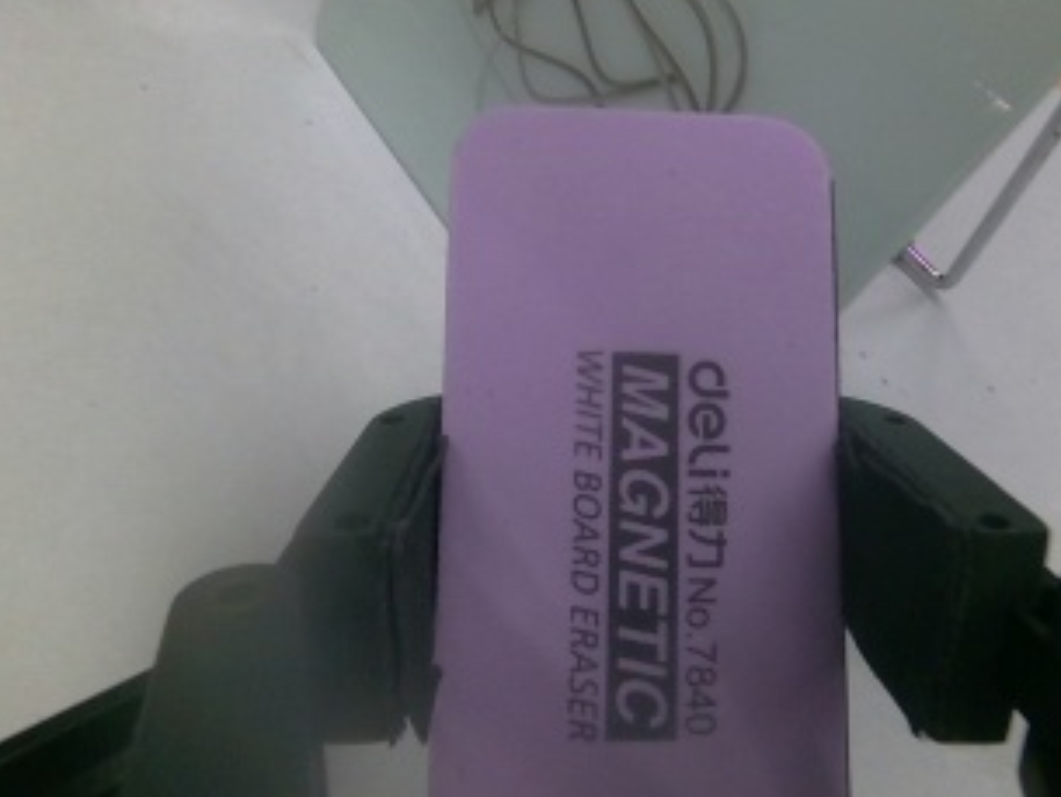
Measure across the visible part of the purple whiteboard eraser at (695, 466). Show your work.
Actual size ≈ 4.1 cm
Edges: (447, 466), (833, 466)
Apparent size = 833 - 447 = 386 px
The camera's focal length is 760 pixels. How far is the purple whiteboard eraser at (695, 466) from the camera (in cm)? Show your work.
Depth = focal length · actual size / apparent size = 760 · 4.1 / 386 = 8.1 cm
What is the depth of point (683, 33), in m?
0.164
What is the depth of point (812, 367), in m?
0.082
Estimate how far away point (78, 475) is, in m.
0.172
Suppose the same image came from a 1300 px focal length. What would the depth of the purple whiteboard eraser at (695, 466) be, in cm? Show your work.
Depth = focal length · actual size / apparent size = 1300 · 4.1 / 386 = 13.8 cm
